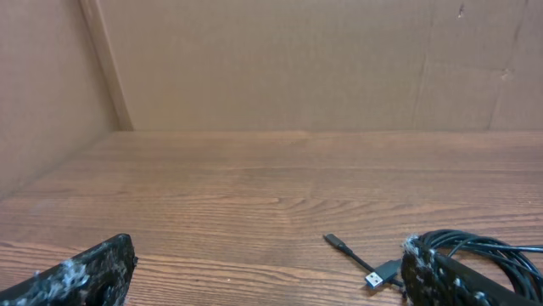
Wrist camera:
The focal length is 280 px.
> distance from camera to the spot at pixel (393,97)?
56.5 cm
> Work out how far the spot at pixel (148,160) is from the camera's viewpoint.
55.8 cm
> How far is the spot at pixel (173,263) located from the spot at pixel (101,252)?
26.9 cm
